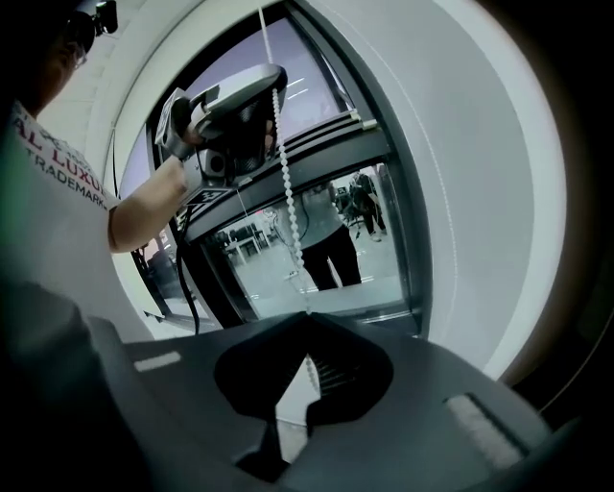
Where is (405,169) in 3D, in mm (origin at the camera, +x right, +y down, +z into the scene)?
(218, -168, 273)

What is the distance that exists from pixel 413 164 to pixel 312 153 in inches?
9.47

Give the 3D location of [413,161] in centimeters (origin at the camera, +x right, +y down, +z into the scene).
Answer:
(22.2, -17.5, 24.7)

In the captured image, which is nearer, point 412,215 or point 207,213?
point 412,215

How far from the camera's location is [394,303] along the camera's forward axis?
541 millimetres

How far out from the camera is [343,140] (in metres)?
0.306

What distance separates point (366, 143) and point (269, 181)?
10.82 inches

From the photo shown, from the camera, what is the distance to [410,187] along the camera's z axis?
0.941ft

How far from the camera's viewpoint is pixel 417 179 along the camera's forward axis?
256mm

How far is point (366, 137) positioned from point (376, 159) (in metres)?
0.058

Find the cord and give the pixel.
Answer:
(290, 210)

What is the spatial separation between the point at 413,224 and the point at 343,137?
28.1 centimetres

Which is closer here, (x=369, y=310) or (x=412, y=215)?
(x=412, y=215)

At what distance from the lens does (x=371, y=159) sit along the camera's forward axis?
0.312 m

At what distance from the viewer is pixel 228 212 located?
0.448 meters

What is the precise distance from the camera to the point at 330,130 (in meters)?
0.300

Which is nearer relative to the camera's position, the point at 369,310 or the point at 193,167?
the point at 193,167

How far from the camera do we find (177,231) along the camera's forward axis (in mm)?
526
